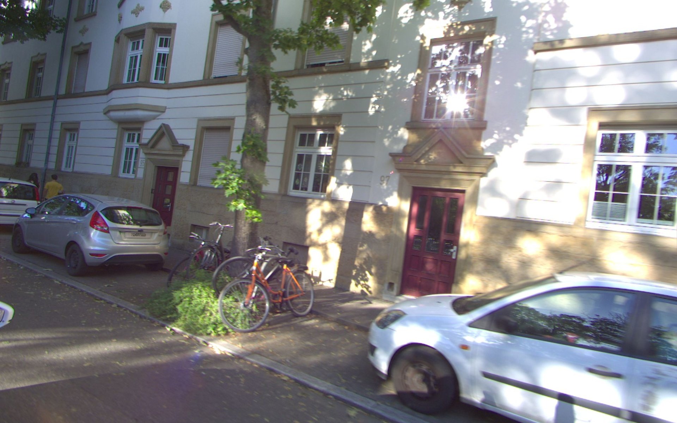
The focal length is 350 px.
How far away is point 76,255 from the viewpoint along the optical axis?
250 inches

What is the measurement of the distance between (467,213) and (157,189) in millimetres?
9988

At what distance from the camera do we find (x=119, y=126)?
1267 cm

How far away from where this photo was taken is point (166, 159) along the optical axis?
11.1 meters

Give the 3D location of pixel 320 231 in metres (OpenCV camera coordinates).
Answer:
(-0.45, 0.24, 8.19)

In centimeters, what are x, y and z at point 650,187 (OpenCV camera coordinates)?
(821, -86, 919)

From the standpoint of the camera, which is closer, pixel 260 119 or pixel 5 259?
pixel 260 119

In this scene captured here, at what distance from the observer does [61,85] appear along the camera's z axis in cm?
1501

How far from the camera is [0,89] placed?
18.5 metres

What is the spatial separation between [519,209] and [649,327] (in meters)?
4.09

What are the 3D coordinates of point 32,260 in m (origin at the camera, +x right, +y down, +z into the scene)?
(-6.28, 0.78, 7.10)

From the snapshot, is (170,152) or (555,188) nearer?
(555,188)

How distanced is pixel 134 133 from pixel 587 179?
13.6 m

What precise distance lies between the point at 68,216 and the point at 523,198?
851 centimetres

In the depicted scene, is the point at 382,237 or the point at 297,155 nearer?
the point at 382,237

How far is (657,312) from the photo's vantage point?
264 centimetres

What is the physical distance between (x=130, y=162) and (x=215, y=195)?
548cm

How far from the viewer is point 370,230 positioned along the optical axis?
756cm

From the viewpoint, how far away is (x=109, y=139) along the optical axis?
42.4ft

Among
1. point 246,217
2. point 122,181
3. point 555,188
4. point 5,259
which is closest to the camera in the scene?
point 246,217

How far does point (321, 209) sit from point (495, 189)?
3764mm

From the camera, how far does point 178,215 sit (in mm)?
10661

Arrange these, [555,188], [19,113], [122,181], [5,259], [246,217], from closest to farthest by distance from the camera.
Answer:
1. [246,217]
2. [555,188]
3. [5,259]
4. [122,181]
5. [19,113]
